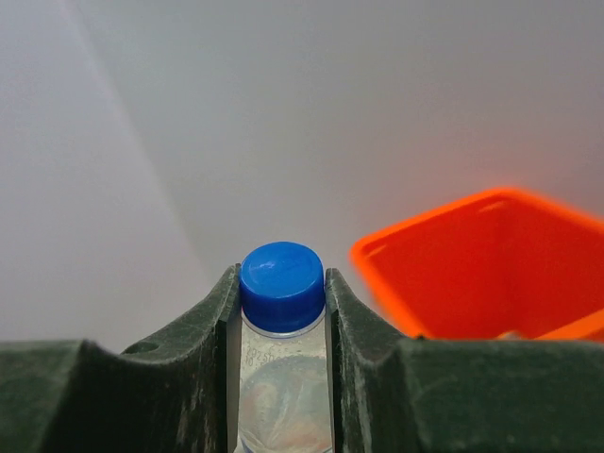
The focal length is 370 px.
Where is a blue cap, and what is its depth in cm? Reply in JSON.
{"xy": [281, 292], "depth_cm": 12.5}
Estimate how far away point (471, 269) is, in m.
0.65
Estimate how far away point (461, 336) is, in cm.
69.7
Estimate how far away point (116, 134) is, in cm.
79.7
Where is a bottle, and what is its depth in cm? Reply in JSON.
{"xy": [284, 395], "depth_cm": 14.1}
